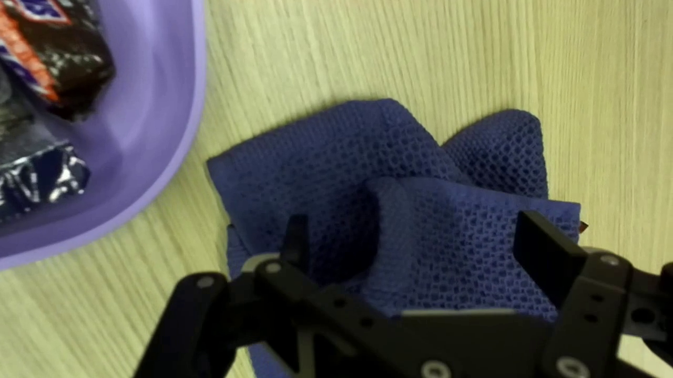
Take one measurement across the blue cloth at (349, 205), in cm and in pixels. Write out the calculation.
Real size ≈ 17.6 cm
Edges: (223, 201), (579, 213)
Size in the image = sqrt((579 - 223)^2 + (213 - 201)^2) = 356 px
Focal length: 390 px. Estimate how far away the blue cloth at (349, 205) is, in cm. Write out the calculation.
Depth = focal length * real size / size in the image = 390 * 17.6 / 356 = 19.3 cm
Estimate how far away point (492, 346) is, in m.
0.087
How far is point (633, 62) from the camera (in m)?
0.269
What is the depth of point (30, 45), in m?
0.102
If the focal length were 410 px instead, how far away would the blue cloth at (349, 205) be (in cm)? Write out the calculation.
Depth = focal length * real size / size in the image = 410 * 17.6 / 356 = 20.3 cm
